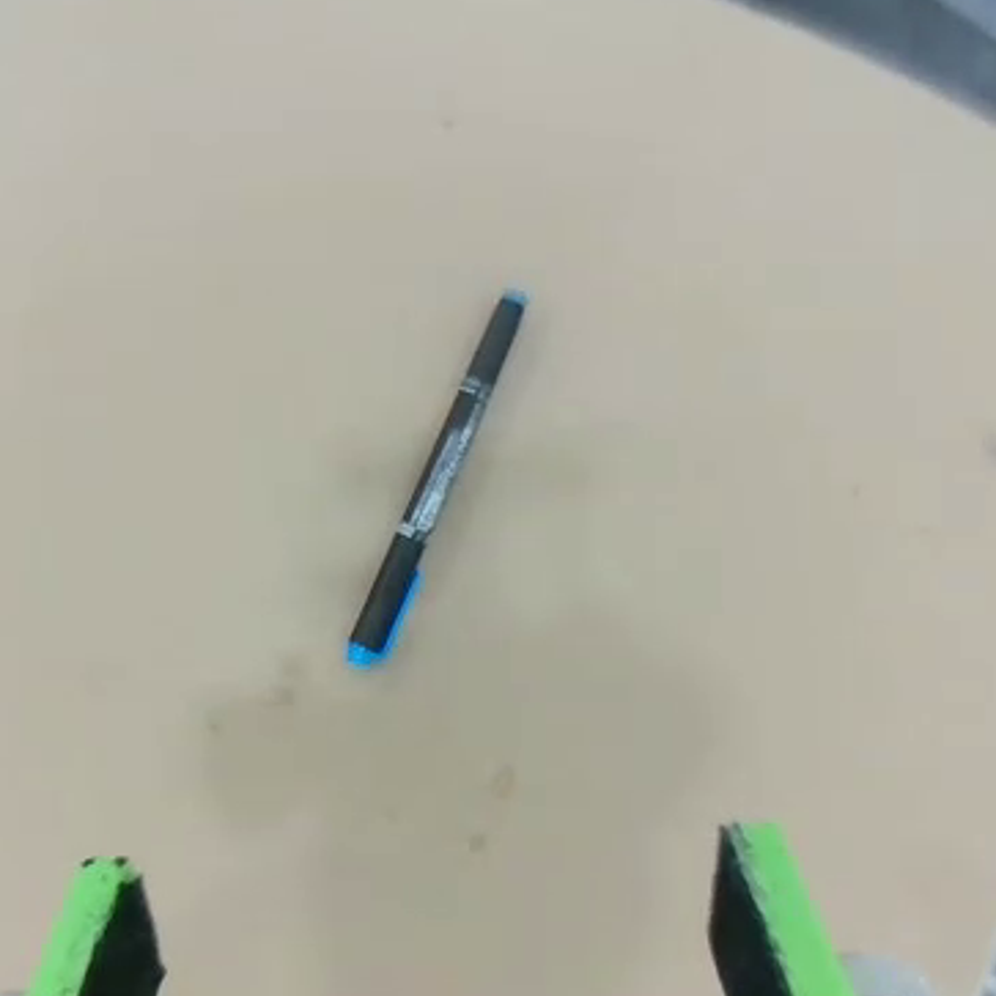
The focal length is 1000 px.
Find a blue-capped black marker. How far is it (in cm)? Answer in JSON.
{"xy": [399, 574], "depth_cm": 31.7}
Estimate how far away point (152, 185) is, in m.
0.311
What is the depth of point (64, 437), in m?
0.316
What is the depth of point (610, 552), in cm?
32.8
